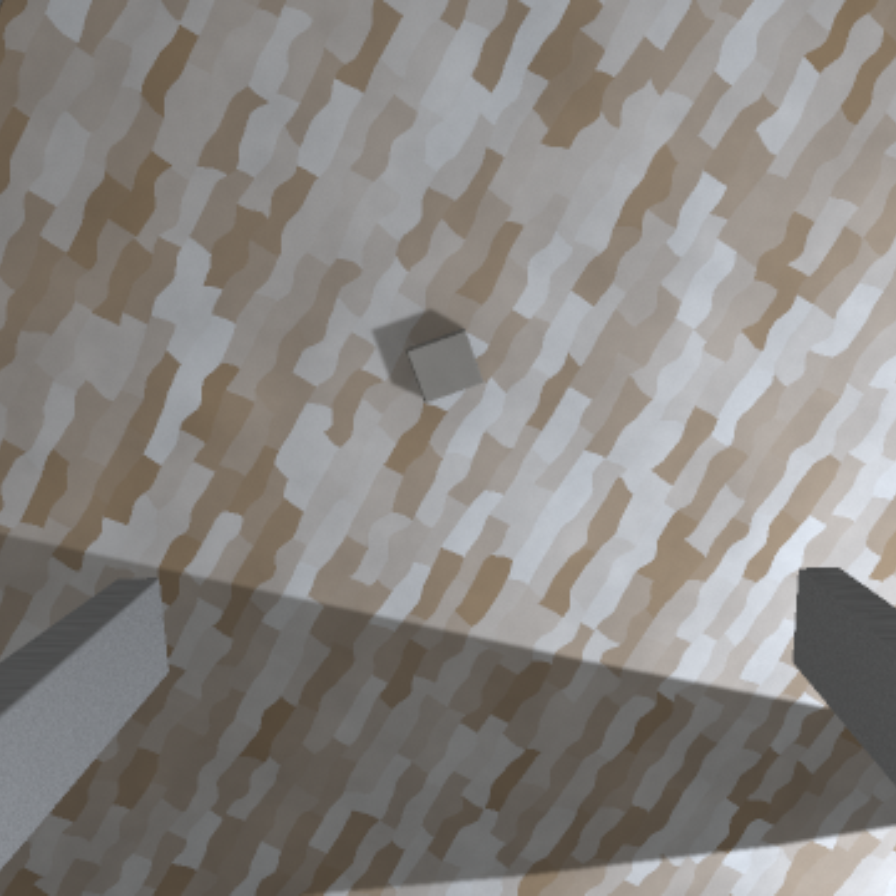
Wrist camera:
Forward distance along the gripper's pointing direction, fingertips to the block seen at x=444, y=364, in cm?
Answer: Approx. 27.3 cm.
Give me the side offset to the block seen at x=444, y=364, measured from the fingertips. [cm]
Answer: For the block seen at x=444, y=364: 2.1 cm left.
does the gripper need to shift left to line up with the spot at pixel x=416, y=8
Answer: yes
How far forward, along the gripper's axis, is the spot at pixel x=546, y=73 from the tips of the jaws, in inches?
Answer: Around 11.4 in to go.
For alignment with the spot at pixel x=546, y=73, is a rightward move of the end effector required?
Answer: yes
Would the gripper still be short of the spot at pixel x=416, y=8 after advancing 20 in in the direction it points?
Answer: no
